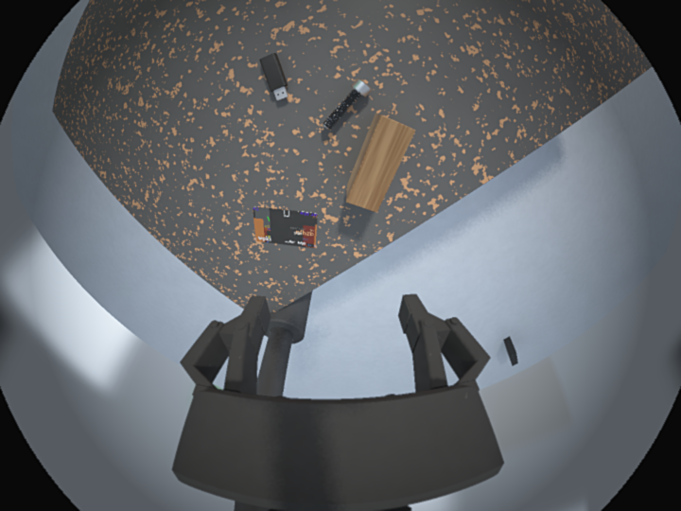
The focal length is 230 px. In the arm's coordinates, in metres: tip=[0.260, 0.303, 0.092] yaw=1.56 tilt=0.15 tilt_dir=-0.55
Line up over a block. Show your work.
Block: pixel (377, 162)
Going straight down, the gripper lands at: (344, 192)
Error right in the picture: about 0.030 m
Error up in the picture: about 0.051 m
Picture right, in the arm's axes = (cos(yaw), sin(yaw)) = (cos(1.56), sin(1.56)) = (0.011, 1.000)
Picture up, in the arm's axes = (-sin(yaw), cos(yaw)) = (-1.000, 0.011)
Move = error right * picture right + error up * picture up = 0.030 * (0.011, 1.000) + 0.051 * (-1.000, 0.011) = (-0.051, 0.031) m
Goal = tip + move = (0.260, 0.303) + (-0.051, 0.031) = (0.209, 0.334) m
Length of the move = sqrt((-0.051)^2 + 0.031^2) = 0.060 m
Lined up before the move (within 0.02 m)? 0.060 >= 0.02, so no
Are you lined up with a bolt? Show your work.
Bolt: pixel (340, 111)
Going straight down, the gripper lands at: (344, 192)
Error right in the picture: about -0.005 m
Error up in the picture: about 0.095 m
Picture right, in the arm's axes = (cos(yaw), sin(yaw)) = (cos(1.56), sin(1.56)) = (0.011, 1.000)
Picture up, in the arm's axes = (-sin(yaw), cos(yaw)) = (-1.000, 0.011)
Move = error right * picture right + error up * picture up = -0.005 * (0.011, 1.000) + 0.095 * (-1.000, 0.011) = (-0.095, -0.004) m
Goal = tip + move = (0.260, 0.303) + (-0.095, -0.004) = (0.165, 0.299) m
Length of the move = sqrt((-0.095)^2 + (-0.004)^2) = 0.095 m
Lined up (within 0.02 m)? 0.095 >= 0.02, so no
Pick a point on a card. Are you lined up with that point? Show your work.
Card: pixel (286, 226)
Going straight down, the gripper lands at: (344, 192)
Error right in the picture: about -0.074 m
Error up in the picture: about -0.049 m
Picture right, in the arm's axes = (cos(yaw), sin(yaw)) = (cos(1.56), sin(1.56)) = (0.011, 1.000)
Picture up, in the arm's axes = (-sin(yaw), cos(yaw)) = (-1.000, 0.011)
Move = error right * picture right + error up * picture up = -0.074 * (0.011, 1.000) + (-0.049) * (-1.000, 0.011) = (0.048, -0.075) m
Goal = tip + move = (0.260, 0.303) + (0.048, -0.075) = (0.308, 0.228) m
Length of the move = sqrt(0.048^2 + (-0.075)^2) = 0.089 m
Lined up (within 0.02 m)? 0.089 >= 0.02, so no
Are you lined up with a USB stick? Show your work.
USB stick: pixel (274, 76)
Going straight down, the gripper lands at: (344, 192)
Error right in the picture: about -0.070 m
Error up in the picture: about 0.136 m
Picture right, in the arm's axes = (cos(yaw), sin(yaw)) = (cos(1.56), sin(1.56)) = (0.011, 1.000)
Picture up, in the arm's axes = (-sin(yaw), cos(yaw)) = (-1.000, 0.011)
Move = error right * picture right + error up * picture up = -0.070 * (0.011, 1.000) + 0.136 * (-1.000, 0.011) = (-0.137, -0.069) m
Goal = tip + move = (0.260, 0.303) + (-0.137, -0.069) = (0.123, 0.234) m
Length of the move = sqrt((-0.137)^2 + (-0.069)^2) = 0.153 m
Lined up (within 0.02 m)? 0.153 >= 0.02, so no
